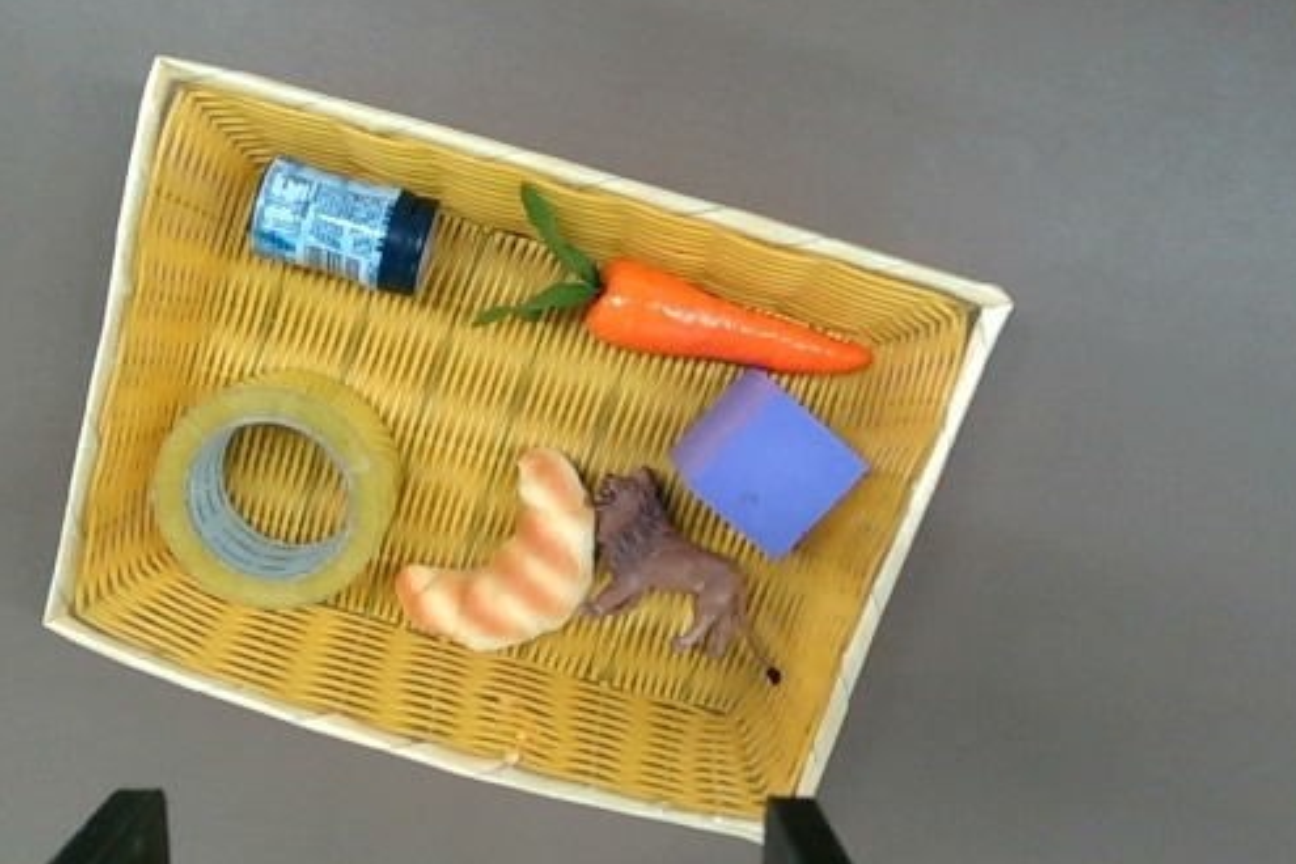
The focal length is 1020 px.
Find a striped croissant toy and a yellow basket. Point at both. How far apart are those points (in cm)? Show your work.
Striped croissant toy: at (493, 606), depth ≈ 51.0 cm
Yellow basket: at (598, 716), depth ≈ 53.6 cm
Offset across the image ≈ 8.3 cm
Depth offset = 53.6 - 51.0 = 2.6 cm
Straight-line distance = sqrt(offset across the image^2 + depth offset^2) = sqrt(8.3^2 + 2.6^2) = 8.7 cm
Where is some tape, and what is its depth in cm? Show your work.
Location: (260, 572)
Edge pixels: (172, 546), (389, 437)
Size in the image = sqrt((389 - 172)^2 + (546 - 437)^2) = 243 px
Real size ≈ 11.7 cm
Depth = focal length * real size / size in the image = 1020 * 11.7 / 243 = 49.1 cm
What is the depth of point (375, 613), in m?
0.551
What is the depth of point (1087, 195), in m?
0.494
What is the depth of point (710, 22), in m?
0.483
